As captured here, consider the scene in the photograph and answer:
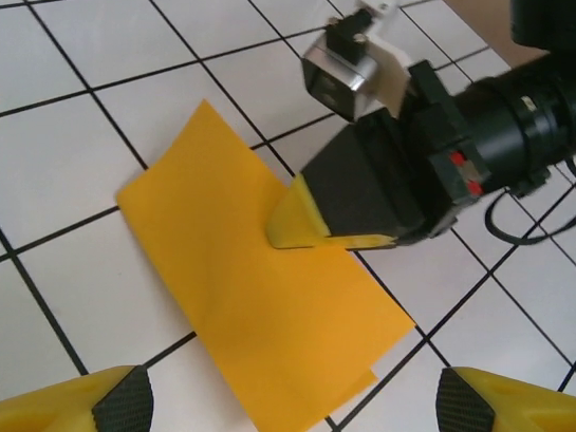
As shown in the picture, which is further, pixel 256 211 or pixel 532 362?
pixel 532 362

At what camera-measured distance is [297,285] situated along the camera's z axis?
0.713 ft

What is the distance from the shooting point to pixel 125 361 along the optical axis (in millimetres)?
235

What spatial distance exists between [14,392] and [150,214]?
12.1 cm

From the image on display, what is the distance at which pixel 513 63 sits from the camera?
0.567m

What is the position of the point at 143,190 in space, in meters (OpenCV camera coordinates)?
(-0.095, -0.016, 0.274)

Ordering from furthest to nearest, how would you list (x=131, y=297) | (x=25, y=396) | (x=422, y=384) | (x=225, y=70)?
(x=225, y=70), (x=422, y=384), (x=131, y=297), (x=25, y=396)

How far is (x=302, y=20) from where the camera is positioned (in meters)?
0.454

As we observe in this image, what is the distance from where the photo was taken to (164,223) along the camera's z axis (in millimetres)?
262

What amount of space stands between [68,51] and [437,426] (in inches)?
15.39

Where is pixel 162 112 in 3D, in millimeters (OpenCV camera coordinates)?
(-99, -81, 333)

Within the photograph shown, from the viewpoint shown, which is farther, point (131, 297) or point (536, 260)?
point (536, 260)

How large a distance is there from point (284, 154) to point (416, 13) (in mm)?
331

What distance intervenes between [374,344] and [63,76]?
296 mm

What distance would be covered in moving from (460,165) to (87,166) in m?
0.239

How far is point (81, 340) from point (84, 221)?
3.06 inches

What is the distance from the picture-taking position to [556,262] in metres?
0.396

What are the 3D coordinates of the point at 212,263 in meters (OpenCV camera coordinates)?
(-0.043, 0.027, 0.240)

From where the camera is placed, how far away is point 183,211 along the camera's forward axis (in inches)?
10.09

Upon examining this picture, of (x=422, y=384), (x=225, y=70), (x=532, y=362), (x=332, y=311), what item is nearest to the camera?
(x=332, y=311)

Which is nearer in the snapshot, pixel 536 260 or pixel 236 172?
pixel 236 172

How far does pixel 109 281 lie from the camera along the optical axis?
0.255 meters

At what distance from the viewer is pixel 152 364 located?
23.9cm
